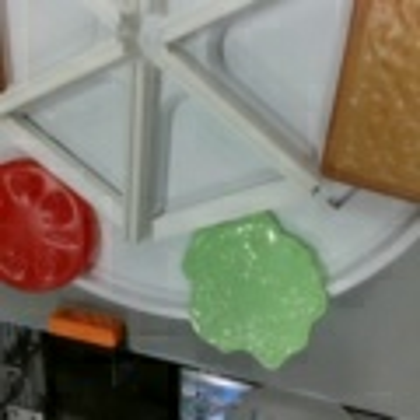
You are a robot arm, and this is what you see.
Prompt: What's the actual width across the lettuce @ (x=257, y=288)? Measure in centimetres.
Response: about 6.9 cm

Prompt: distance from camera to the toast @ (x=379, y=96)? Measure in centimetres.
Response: about 19.1 cm

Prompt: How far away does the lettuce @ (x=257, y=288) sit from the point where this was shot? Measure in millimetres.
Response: about 246 mm

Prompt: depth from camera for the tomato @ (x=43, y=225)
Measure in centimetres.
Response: about 26.9 cm

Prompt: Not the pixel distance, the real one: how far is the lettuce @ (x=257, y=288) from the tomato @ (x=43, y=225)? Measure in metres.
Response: about 0.113 m

